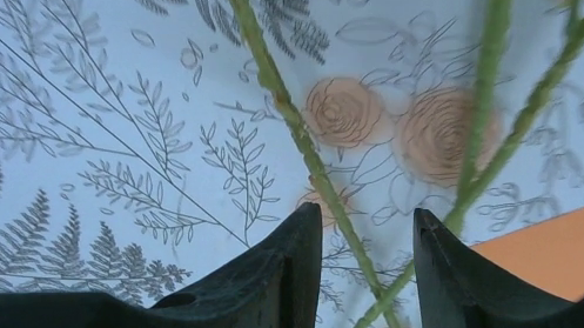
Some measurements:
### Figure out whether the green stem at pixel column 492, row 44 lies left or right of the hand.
right

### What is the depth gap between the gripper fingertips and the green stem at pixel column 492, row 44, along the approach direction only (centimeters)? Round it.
5 cm

